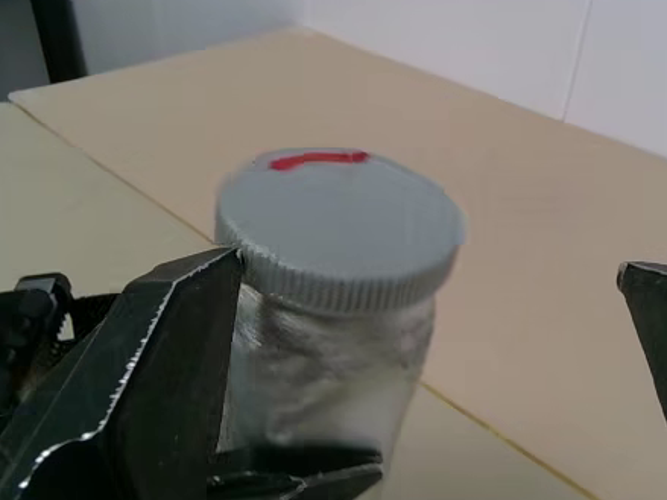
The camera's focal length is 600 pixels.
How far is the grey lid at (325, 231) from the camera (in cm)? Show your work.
Physical span ≈ 4.2 cm
Endpoints: (216, 231), (462, 231)
Span in pixels = 462 - 216 = 246 px
Depth = focal length × physical span / span in pixels = 600 × 4.2 / 246 = 10.2 cm
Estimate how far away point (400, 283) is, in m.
0.095
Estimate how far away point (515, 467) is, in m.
0.269
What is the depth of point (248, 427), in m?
0.116
